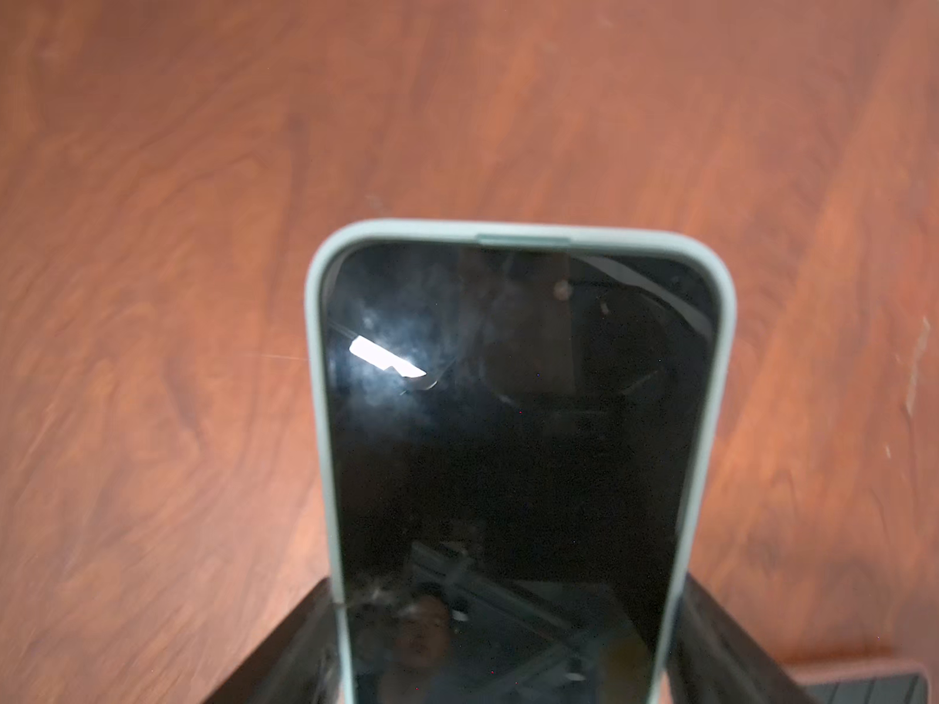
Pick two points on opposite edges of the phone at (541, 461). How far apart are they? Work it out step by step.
Physical span ≈ 7.4 cm
Edge pixels: (320, 461), (706, 461)
Apparent span = 706 - 320 = 386 px
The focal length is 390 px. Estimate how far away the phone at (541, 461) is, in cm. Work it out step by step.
Depth = focal length × physical span / apparent span = 390 × 7.4 / 386 = 7.5 cm
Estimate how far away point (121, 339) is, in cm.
15.7
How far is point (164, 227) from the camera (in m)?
0.158
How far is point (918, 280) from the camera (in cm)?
23.1
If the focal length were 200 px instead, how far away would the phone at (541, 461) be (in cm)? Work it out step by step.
Depth = focal length × physical span / apparent span = 200 × 7.4 / 386 = 3.8 cm
